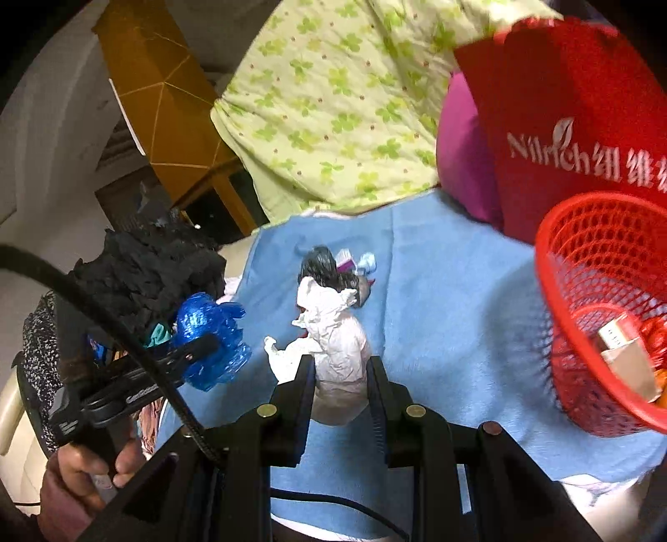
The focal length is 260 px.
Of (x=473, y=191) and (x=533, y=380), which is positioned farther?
(x=473, y=191)

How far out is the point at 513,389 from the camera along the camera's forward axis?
0.634ft

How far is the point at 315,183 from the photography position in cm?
94.6

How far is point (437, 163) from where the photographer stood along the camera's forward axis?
57.2 centimetres

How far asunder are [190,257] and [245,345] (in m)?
0.748

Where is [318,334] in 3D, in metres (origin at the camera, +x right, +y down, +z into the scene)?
(-0.009, 0.019, 0.121)

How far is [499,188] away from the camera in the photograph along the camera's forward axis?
1.057 ft

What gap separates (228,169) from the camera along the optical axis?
41.15 inches

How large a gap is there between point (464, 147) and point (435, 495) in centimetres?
52.8

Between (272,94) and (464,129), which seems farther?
(272,94)

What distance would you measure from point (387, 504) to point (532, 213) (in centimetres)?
40.9

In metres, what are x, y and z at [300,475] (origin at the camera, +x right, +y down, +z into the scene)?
(-0.041, 0.200, 0.229)

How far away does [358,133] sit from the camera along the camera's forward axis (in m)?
0.893

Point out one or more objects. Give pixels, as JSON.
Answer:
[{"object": "wooden bedframe", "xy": [163, 96]}, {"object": "red mesh basket", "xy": [600, 259]}, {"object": "red paper bag", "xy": [575, 125]}]

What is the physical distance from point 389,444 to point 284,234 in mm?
806

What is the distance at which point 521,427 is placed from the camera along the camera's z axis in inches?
6.31

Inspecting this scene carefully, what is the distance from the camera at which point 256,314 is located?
0.593 meters

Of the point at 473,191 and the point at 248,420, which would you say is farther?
the point at 473,191
